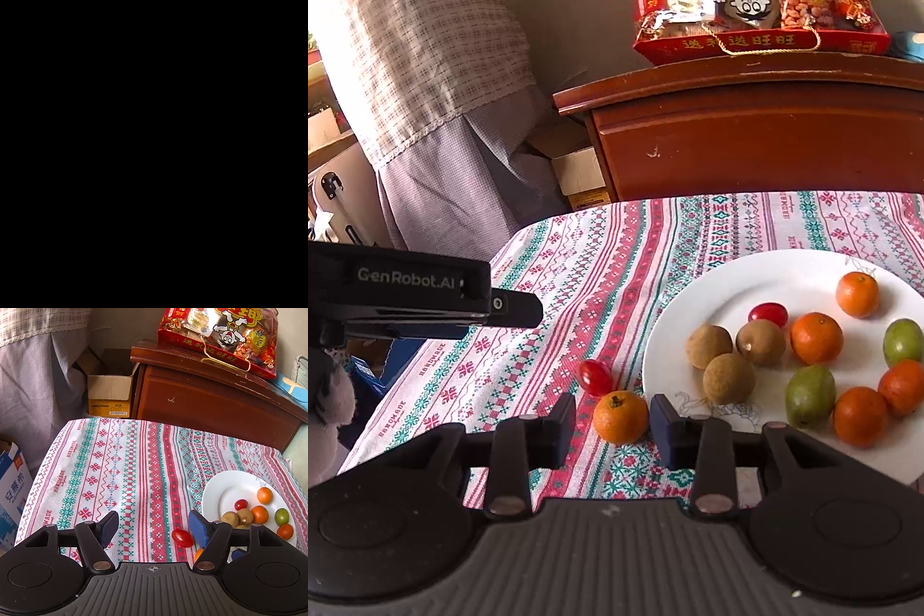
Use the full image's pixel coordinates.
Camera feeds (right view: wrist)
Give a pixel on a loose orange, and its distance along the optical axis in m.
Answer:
[620,416], 0.178 m

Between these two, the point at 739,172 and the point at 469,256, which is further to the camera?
the point at 469,256

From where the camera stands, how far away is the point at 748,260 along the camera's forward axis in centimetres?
26.3

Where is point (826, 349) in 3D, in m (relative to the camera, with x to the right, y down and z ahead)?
(0.117, 0.022, 0.170)

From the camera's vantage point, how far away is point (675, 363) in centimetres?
21.0

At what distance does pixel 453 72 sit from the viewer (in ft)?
1.391

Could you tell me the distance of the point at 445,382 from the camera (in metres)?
0.270

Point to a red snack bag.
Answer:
(756, 22)

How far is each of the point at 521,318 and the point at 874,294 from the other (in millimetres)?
212

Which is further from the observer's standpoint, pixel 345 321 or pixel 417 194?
pixel 417 194

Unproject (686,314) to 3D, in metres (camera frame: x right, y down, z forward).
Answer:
(0.049, 0.004, 0.241)

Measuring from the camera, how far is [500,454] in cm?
7.3

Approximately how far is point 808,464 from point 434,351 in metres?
0.324

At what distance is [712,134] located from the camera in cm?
32.9

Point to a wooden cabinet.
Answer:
[780,127]

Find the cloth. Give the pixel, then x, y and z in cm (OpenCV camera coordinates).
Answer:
(566, 284), at (-4.7, -2.3, 33.8)

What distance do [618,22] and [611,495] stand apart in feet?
2.711

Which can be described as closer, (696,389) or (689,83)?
(696,389)

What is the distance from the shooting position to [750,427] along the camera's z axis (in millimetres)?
169

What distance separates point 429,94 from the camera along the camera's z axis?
1.416ft

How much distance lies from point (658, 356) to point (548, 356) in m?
0.092
